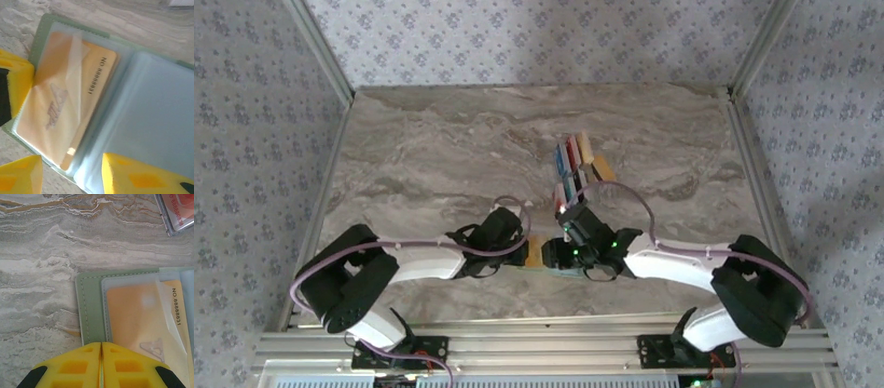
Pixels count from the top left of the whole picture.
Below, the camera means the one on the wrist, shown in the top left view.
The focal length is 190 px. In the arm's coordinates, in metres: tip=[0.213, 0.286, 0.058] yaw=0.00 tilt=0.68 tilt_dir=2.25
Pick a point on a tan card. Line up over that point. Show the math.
Tan card: pixel (60, 105)
Going straight down, the gripper lands at: (96, 148)
Offset right in the image ≈ -0.025 m
Offset up in the image ≈ 0.028 m
Image right, in the arm's axes = (cos(yaw), sin(yaw)) = (cos(0.00), sin(0.00)) = (1.000, 0.000)
Image up, in the arm's axes = (-sin(yaw), cos(yaw)) = (0.000, 1.000)
Move = offset right · image right + offset up · image up = -0.025 · (1.000, 0.000) + 0.028 · (0.000, 1.000) = (-0.025, 0.028) m
New position = tip + move = (0.213, 0.286) + (-0.025, 0.028) = (0.188, 0.314) m
Distance to move = √((-0.025)² + 0.028²) = 0.038 m
Lined up already (within 0.02 m)? 0.038 ≥ 0.02, so no
